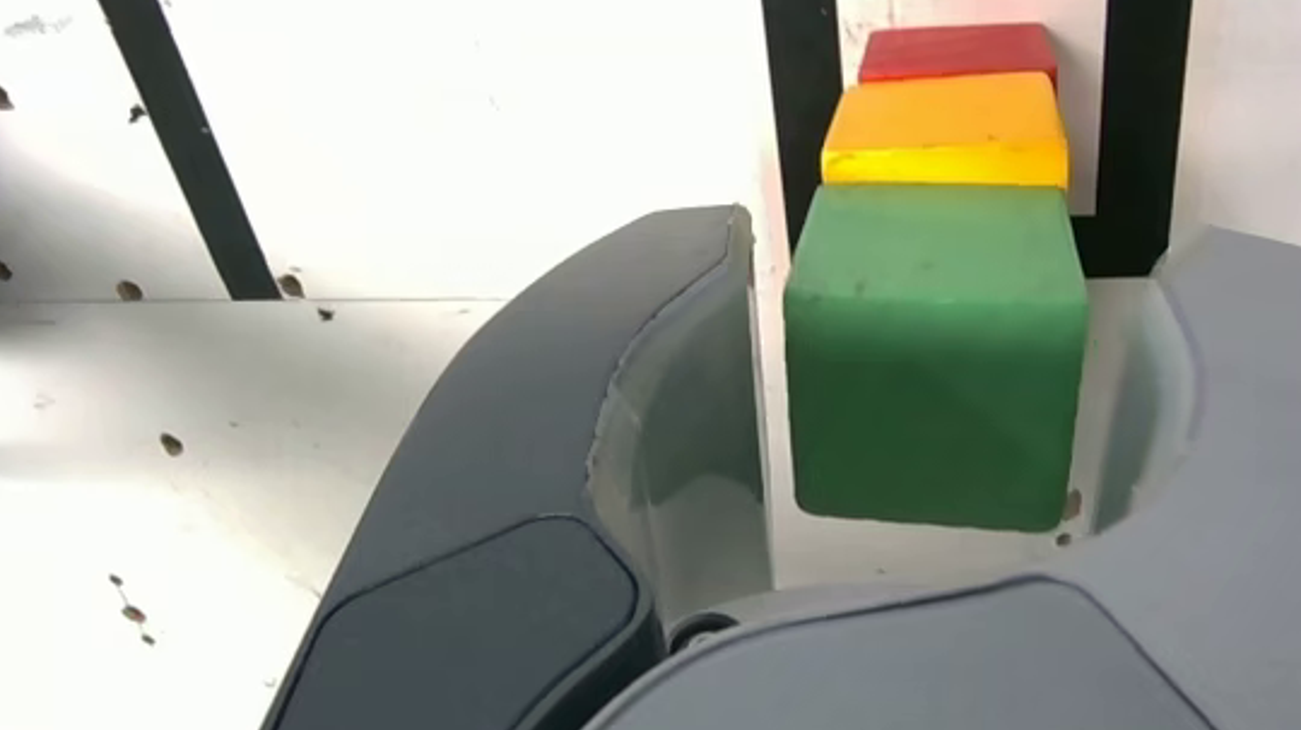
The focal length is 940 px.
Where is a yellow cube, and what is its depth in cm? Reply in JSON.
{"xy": [952, 131], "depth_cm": 15.9}
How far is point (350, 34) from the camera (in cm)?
25.3
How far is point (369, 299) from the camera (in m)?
0.298
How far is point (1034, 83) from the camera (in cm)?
17.6
